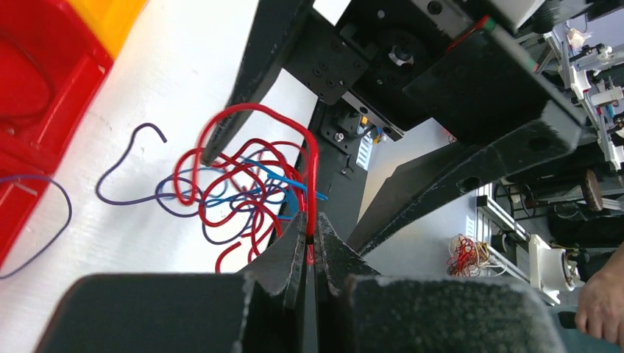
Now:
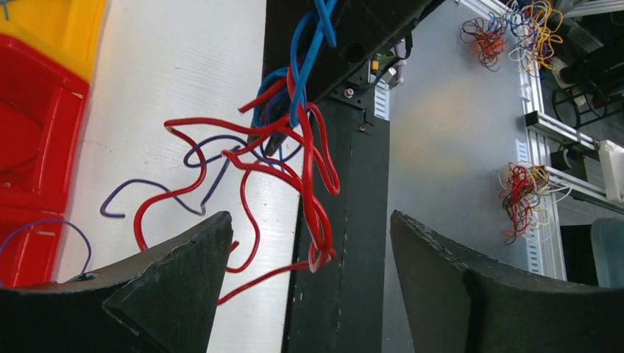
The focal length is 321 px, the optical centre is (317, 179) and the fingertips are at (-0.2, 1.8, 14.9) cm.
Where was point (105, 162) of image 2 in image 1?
[103, 137]
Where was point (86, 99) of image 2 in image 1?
[106, 75]
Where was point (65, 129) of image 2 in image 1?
[78, 97]
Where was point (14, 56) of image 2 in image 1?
[57, 16]
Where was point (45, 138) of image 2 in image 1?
[57, 100]
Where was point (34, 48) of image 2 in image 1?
[79, 14]
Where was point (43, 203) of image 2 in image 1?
[37, 159]
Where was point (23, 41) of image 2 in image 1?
[72, 6]
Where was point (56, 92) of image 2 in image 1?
[82, 60]
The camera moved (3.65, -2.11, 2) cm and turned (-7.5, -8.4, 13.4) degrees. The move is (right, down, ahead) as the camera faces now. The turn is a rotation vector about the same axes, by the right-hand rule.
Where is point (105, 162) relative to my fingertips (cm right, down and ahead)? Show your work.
Match in image 1: (103, 137)
Lens distortion: small
Corrected for the turn = (103, 137) rotated by (7.5, 8.4, -13.4) degrees = (154, 142)
Shift in x = 154 - 105 = 49 px
Pixels from centre = 154 - 317 = -163 px
Depth = (focal length × move right - pixels from centre × move ahead) / shift = (321 × 3.65 - (-163) × 2) / 49 = (1171.65 - (-326)) / 49 = 1497.65 / 49 = 30.6 cm
Right of the camera ≈ -20.5 cm
Down from the camera ≈ -1.7 cm
Offset = (right, down, depth) - fingertips = (-20.5, -1.7, 30.6) - (-0.2, 1.8, 14.9) = (-20.3, -3.5, 15.7) cm
Would the fingertips close on that exact spot? no
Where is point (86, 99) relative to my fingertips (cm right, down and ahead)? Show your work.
Match in image 1: (106, 75)
Lens distortion: small
Corrected for the turn = (106, 75) rotated by (7.5, 8.4, -13.4) degrees = (139, 83)
Shift in x = 139 - 86 = 53 px
Pixels from centre = 139 - 317 = -178 px
Depth = (focal length × move right - pixels from centre × move ahead) / shift = (321 × 3.65 - (-178) × 2) / 53 = (1171.65 - (-356)) / 53 = 1527.65 / 53 = 28.8 cm
Right of the camera ≈ -21.0 cm
Down from the camera ≈ -7.4 cm
Offset = (right, down, depth) - fingertips = (-21.0, -7.4, 28.8) - (-0.2, 1.8, 14.9) = (-20.8, -9.2, 13.9) cm
Would the fingertips close on that exact spot? no
